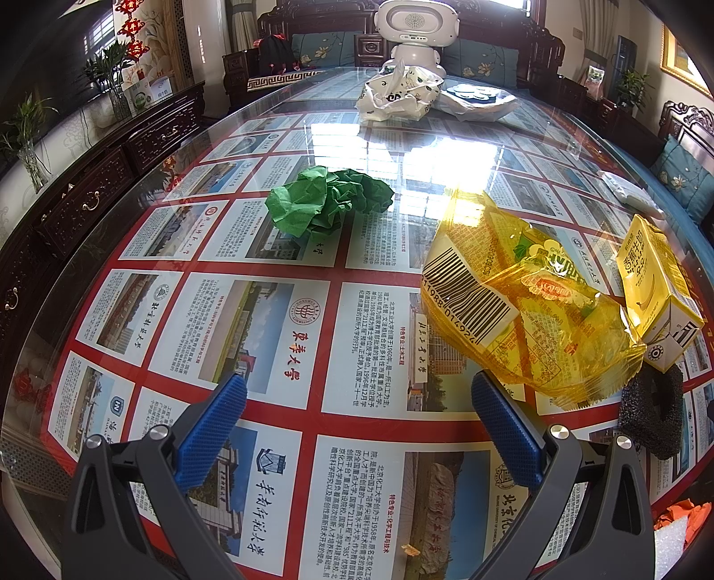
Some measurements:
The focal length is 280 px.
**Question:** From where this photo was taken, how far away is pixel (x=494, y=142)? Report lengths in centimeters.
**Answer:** 28.8 centimeters

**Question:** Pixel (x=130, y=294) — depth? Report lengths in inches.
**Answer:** 5.9 inches

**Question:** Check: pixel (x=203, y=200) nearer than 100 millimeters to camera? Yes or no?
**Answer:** no

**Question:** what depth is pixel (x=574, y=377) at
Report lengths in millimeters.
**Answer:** 76 millimeters

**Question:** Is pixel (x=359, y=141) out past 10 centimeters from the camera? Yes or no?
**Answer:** yes

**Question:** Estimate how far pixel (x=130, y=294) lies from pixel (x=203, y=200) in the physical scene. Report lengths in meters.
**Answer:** 0.108 meters

